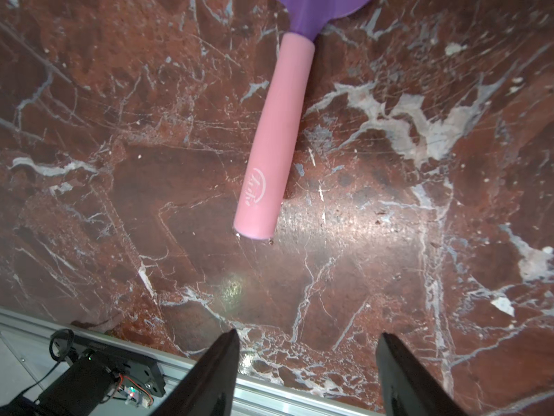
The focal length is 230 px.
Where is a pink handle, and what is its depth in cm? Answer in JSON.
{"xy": [271, 156], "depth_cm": 12.5}
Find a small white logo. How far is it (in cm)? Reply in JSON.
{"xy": [255, 188], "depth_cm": 12.8}
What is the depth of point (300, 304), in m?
0.205
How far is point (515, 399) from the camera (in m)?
0.182
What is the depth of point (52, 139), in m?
0.207
